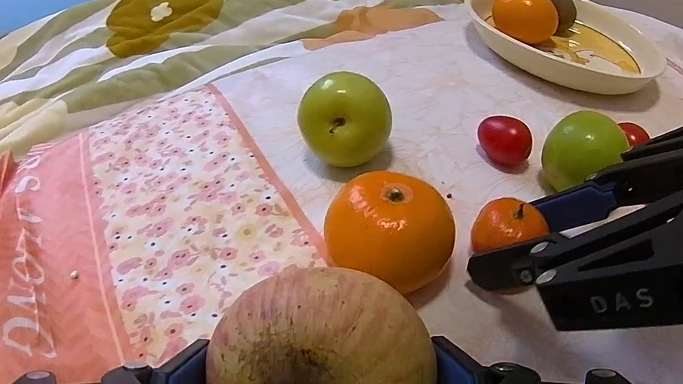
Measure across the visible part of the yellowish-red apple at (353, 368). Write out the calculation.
True span ≈ 6.6 cm
Edges: (206, 368), (437, 368)
Apparent span = 437 - 206 = 231 px
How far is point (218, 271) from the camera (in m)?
0.220
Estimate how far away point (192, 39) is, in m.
0.755
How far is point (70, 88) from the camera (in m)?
0.720
